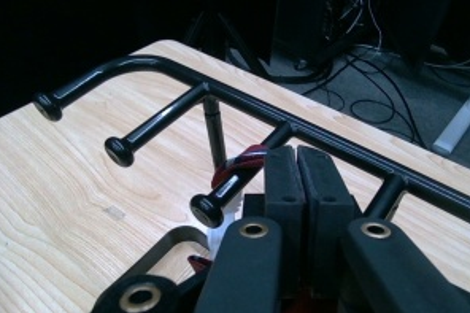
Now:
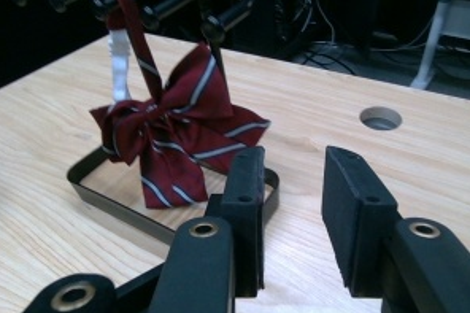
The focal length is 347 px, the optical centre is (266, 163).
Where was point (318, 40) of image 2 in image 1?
[363, 43]
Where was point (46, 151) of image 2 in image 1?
[65, 232]
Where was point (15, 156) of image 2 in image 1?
[24, 233]
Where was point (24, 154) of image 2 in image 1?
[36, 232]
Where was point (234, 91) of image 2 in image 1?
hidden
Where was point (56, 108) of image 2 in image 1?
[81, 156]
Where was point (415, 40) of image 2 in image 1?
out of view
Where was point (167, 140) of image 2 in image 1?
out of view
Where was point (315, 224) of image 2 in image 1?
out of view
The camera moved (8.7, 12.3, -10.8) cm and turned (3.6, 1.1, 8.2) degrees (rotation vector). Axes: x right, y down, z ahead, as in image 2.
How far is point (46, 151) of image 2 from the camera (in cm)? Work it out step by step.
In image 1: (65, 232)
Lens distortion: small
Without the rotation = (65, 232) rotated by (-3.6, -1.1, -8.2) degrees = (66, 285)
Parallax in y = 285 - 151 = 134 px
Pixels from centre = 285 - 163 = 122 px
Depth = (focal length × move down - pixels from centre × move ahead) / parallax = (347 × 12.3 - 122 × (-10.8)) / 134 = (4268.1 - (-1317.6)) / 134 = 5585.7 / 134 = 41.7 cm
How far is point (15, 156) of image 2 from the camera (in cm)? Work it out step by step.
In image 1: (24, 233)
Lens distortion: small
Without the rotation = (24, 233) rotated by (-3.6, -1.1, -8.2) degrees = (24, 293)
Parallax in y = 293 - 156 = 137 px
Pixels from centre = 293 - 163 = 130 px
Depth = (focal length × move down - pixels from centre × move ahead) / parallax = (347 × 12.3 - 130 × (-10.8)) / 137 = (4268.1 - (-1404)) / 137 = 5672.1 / 137 = 41.4 cm
